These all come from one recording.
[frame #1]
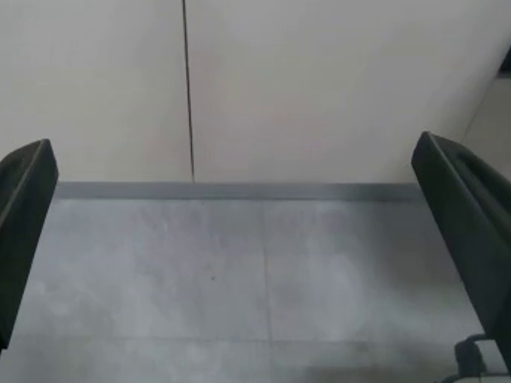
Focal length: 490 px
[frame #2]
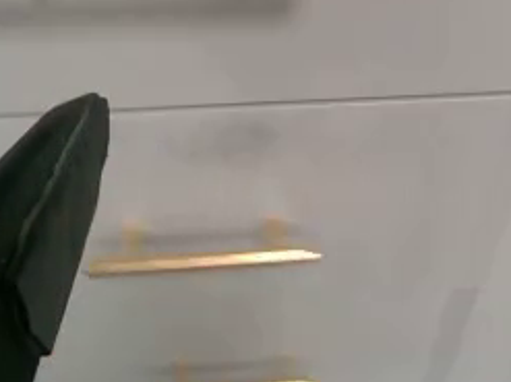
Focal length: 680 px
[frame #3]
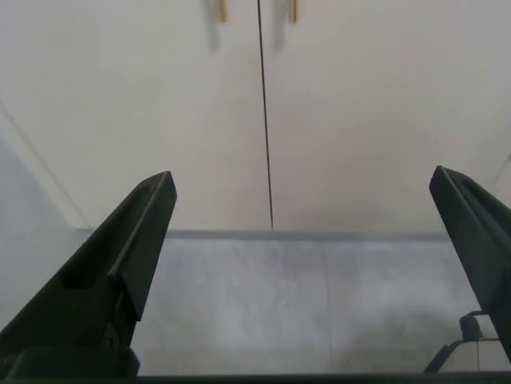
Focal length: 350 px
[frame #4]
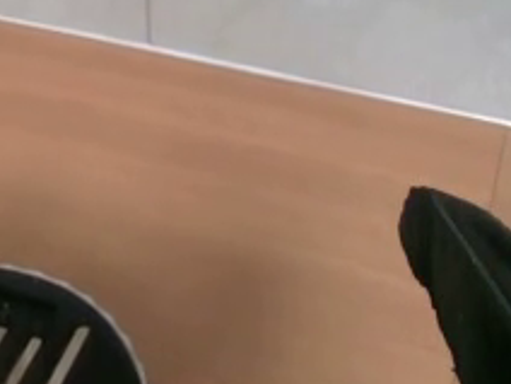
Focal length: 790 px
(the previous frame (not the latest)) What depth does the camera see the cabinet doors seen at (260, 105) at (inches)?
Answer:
19.6 in
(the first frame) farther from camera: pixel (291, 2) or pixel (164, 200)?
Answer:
pixel (164, 200)
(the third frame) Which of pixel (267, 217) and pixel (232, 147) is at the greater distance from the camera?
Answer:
pixel (267, 217)
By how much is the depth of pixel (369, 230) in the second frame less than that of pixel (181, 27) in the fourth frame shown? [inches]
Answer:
9.3 in
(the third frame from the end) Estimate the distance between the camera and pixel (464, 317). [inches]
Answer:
22.9 in
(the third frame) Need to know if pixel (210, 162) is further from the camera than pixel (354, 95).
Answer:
yes
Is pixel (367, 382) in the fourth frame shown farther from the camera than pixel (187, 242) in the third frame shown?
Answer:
no
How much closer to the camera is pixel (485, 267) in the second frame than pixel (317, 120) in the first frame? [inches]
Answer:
7.4 in
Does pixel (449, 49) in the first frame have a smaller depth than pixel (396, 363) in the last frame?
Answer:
no
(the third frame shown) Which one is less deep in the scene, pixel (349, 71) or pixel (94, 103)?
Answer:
pixel (349, 71)
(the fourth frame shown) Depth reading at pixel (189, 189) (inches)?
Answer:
23.9 in
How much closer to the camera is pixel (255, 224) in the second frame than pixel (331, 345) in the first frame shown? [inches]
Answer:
12.4 in
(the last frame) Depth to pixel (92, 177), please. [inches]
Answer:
24.1 in
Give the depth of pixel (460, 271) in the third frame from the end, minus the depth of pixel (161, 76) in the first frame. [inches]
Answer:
-4.1 in
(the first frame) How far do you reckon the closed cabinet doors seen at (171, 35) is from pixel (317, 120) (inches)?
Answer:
9.7 in
